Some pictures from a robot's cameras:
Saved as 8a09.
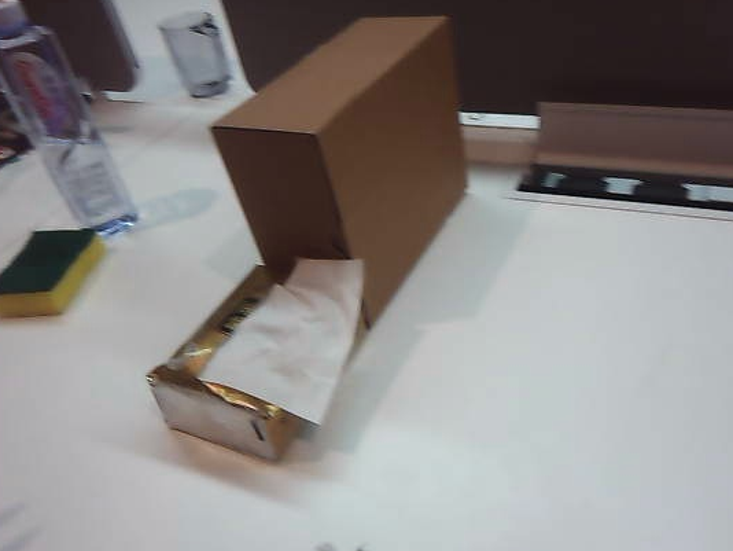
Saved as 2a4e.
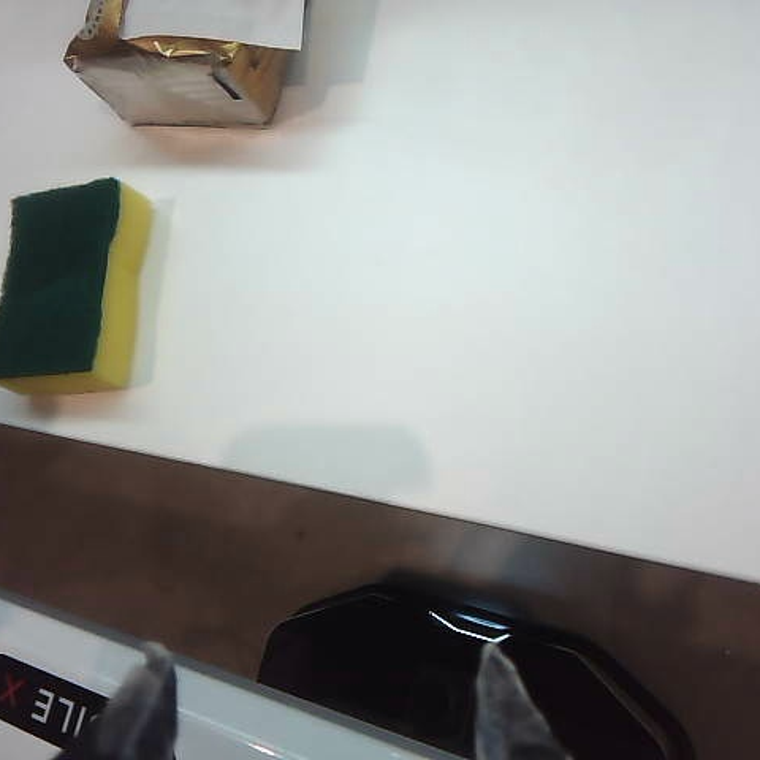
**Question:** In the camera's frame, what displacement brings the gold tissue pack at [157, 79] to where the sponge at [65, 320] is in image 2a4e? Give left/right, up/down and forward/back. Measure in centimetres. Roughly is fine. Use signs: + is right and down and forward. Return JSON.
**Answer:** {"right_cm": -4, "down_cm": 12, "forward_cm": 0}

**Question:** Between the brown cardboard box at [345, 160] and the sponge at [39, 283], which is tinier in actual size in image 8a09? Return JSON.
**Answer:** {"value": "sponge"}

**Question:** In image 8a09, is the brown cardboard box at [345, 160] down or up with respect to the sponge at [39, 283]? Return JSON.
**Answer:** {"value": "up"}

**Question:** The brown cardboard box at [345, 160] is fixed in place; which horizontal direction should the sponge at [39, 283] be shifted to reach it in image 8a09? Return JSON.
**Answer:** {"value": "right"}

